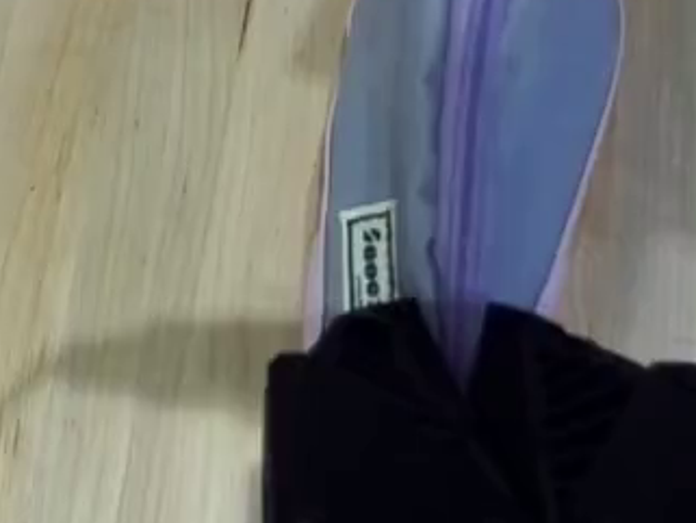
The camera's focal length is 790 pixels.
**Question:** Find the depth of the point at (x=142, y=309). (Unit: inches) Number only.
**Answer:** 10.8

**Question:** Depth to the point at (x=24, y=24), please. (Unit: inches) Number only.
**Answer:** 11.6

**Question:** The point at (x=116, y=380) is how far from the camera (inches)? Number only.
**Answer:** 10.6

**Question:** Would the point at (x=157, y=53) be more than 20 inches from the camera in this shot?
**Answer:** no

